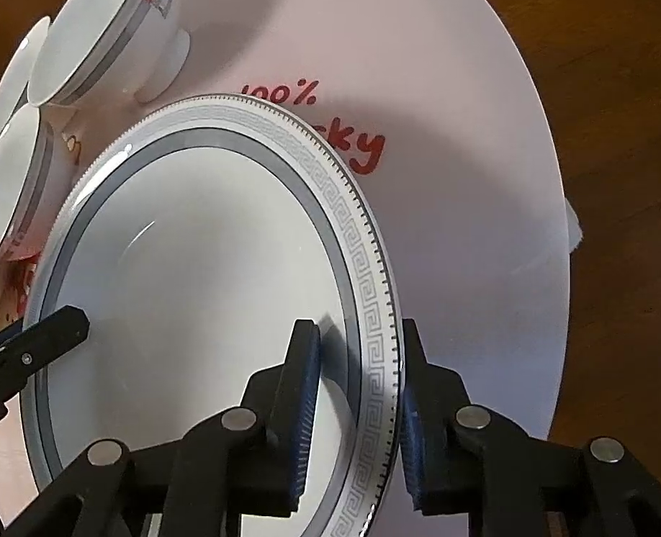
Has the pink round table at (431,34) got more than 0.3 metres of space between it and the camera? Answer: No
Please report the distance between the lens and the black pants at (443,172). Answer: I can't tell, because I don't see any black pants.
Estimate the distance that separates the spot at pixel (626,263) and the spot at pixel (367,383). Answer: roughly 0.740 metres
